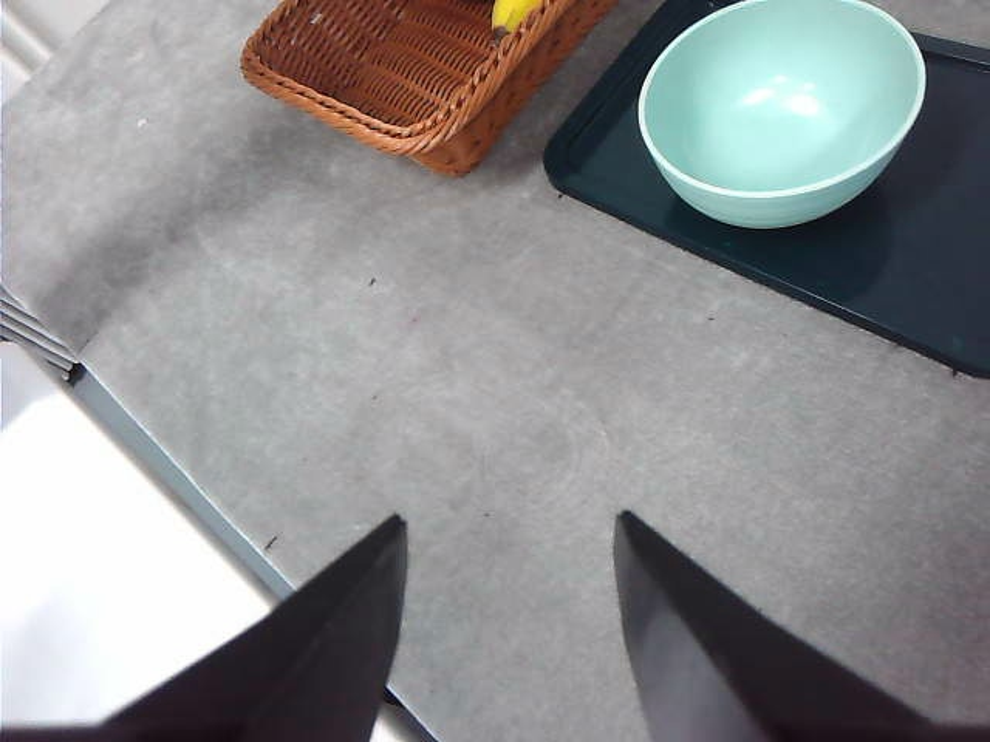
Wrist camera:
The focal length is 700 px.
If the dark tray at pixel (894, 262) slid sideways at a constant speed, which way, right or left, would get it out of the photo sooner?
Right.
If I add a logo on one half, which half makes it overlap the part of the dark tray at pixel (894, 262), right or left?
Right.
